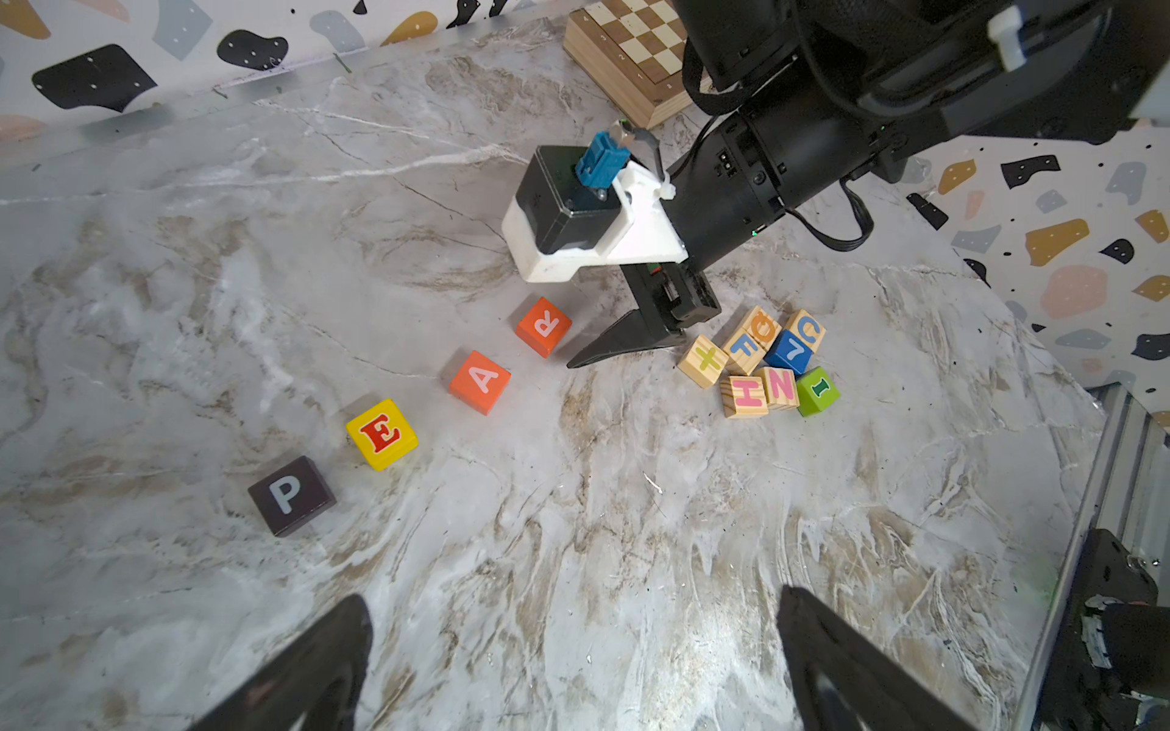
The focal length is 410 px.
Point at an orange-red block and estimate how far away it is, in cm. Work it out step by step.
Position in the image: (542, 328)
Opposite edges: (529, 345), (559, 310)
Apparent size = sqrt((559 - 529)^2 + (345 - 310)^2) = 46 px
Physical size: about 3.3 cm
Distance = focal length * physical size / apparent size = 410 * 3.3 / 46 = 29.4 cm
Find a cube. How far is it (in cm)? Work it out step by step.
Position in the image: (481, 379)
Opposite edges: (466, 403), (493, 362)
Apparent size = sqrt((493 - 466)^2 + (403 - 362)^2) = 49 px
Physical size: about 3.1 cm
Distance = focal length * physical size / apparent size = 410 * 3.1 / 49 = 25.9 cm
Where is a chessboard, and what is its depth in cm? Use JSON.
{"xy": [623, 36], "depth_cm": 40.0}
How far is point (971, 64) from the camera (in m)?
0.136
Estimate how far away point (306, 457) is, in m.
0.232
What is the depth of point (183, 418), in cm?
23.1
